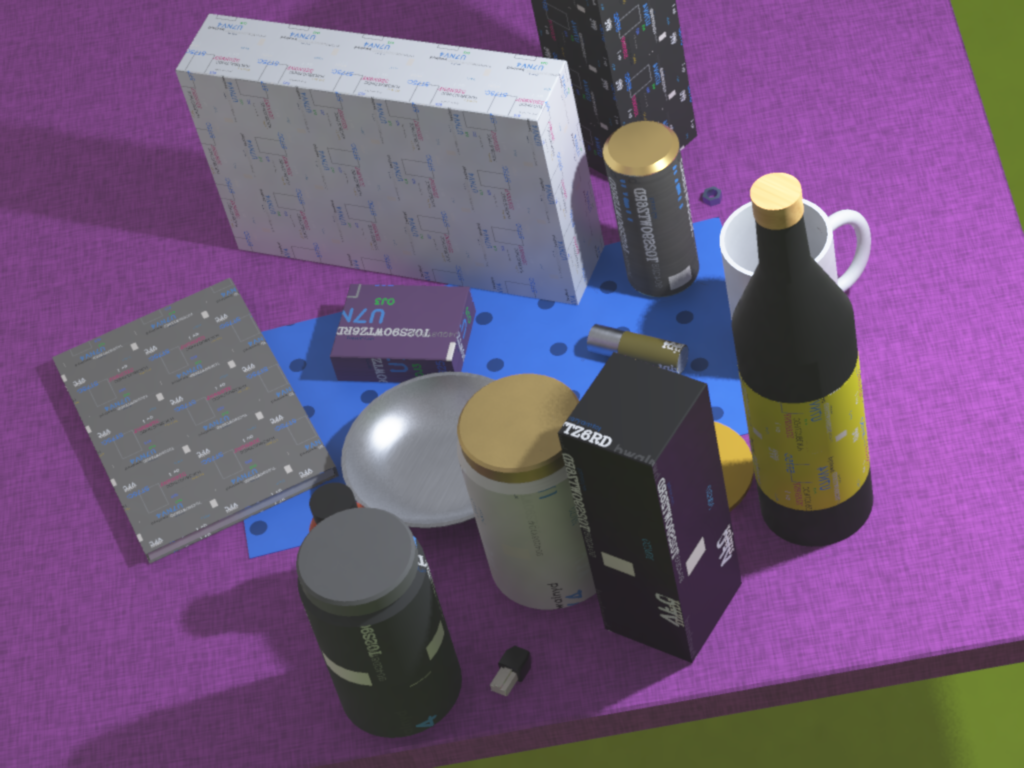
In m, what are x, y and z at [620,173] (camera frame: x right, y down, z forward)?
(0.075, -0.145, 1.867)

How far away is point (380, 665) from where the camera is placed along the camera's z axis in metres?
1.687

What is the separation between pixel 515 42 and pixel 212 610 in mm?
570

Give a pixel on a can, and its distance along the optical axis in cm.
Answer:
(652, 208), 188.7 cm

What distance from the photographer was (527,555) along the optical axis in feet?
5.742

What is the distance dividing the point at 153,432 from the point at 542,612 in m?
0.333

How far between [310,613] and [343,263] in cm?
42.9

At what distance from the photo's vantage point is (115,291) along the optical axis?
2.060 meters

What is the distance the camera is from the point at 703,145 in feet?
6.745

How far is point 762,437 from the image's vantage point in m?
1.730

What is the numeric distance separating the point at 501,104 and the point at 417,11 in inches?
15.26

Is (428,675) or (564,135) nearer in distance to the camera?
(428,675)

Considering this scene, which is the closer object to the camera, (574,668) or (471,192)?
(574,668)

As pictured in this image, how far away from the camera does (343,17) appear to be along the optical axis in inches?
87.35

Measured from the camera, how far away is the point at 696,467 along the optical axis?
1659mm

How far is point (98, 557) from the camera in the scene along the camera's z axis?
1895 millimetres

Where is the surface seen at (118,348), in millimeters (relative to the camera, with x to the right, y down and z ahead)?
(-290, -26, 2003)

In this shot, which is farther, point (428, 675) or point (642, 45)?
point (642, 45)
